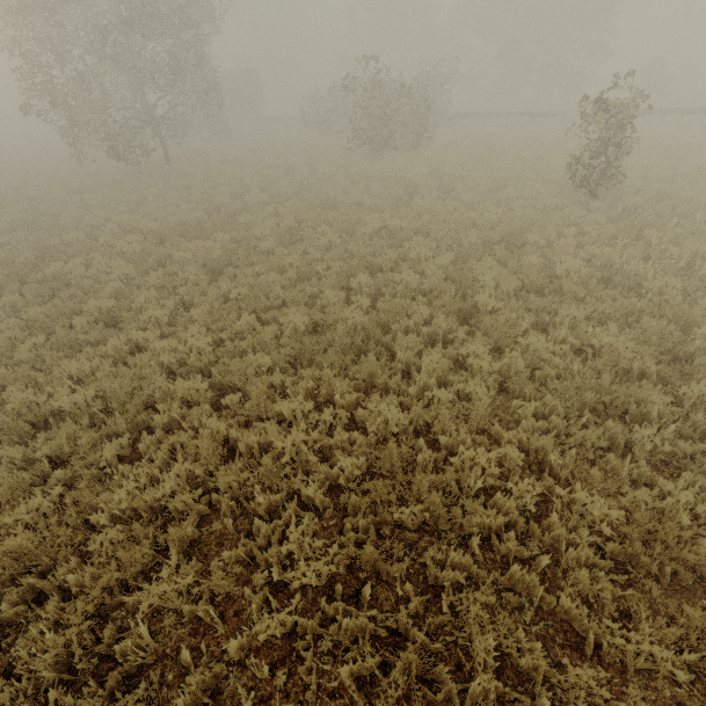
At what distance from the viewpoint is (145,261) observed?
11151mm

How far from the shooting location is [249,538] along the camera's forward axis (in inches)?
177

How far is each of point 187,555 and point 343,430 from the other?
2.42 metres

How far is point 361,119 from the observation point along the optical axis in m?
20.5

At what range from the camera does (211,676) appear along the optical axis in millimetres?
3288

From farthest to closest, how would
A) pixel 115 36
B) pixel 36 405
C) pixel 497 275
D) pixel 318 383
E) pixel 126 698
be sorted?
pixel 115 36 → pixel 497 275 → pixel 36 405 → pixel 318 383 → pixel 126 698

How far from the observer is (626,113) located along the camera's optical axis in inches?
438

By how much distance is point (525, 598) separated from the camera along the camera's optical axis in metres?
3.77

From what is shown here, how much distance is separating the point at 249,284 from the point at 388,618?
8.01m

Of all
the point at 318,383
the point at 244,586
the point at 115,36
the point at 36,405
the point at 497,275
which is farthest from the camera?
the point at 115,36

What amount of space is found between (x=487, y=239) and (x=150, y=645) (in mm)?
10562

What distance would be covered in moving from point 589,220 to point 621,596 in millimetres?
9946

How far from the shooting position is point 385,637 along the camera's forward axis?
142 inches

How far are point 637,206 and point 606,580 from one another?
10634 millimetres

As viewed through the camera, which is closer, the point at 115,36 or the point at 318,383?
the point at 318,383

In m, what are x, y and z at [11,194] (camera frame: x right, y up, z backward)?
(-20.25, 9.39, -21.86)

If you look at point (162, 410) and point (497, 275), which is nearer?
point (162, 410)

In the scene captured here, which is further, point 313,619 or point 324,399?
point 324,399

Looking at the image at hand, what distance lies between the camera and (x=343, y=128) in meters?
30.2

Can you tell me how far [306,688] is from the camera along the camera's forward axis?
3341 mm
